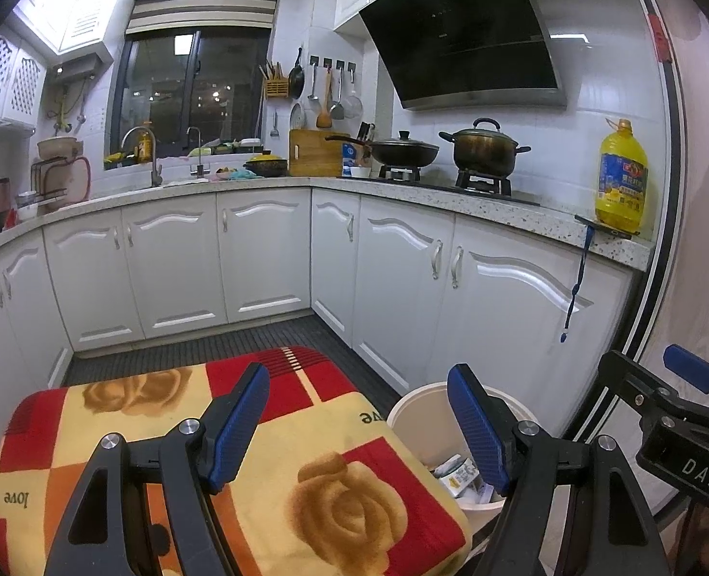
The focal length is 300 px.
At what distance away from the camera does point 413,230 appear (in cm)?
83.5

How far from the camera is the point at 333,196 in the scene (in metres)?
1.231

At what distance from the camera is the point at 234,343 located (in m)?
1.366

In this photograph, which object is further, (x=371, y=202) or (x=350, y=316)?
(x=350, y=316)

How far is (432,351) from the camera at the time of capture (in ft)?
2.768

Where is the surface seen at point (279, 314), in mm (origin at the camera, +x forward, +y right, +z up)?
(1589, -408, -142)

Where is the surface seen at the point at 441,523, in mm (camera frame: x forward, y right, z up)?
(204, 80, -218)

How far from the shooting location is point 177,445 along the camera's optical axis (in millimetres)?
64

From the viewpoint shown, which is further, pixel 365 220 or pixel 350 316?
pixel 350 316

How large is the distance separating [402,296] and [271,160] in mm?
1177

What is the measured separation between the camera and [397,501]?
9.05 inches

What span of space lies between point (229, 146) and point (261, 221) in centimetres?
75.9

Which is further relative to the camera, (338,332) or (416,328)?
(338,332)

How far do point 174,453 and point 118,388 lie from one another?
1.371ft

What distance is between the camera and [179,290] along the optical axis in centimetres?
125.1

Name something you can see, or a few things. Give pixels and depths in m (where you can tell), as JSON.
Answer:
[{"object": "wok", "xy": [401, 149], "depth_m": 1.148}, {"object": "speckled bench", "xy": [507, 207], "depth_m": 0.533}, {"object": "lidded pot", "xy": [485, 147], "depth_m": 0.798}, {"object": "yellow oil bottle", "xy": [621, 178]}]

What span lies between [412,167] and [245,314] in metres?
1.092

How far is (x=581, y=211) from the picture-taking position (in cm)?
81.4
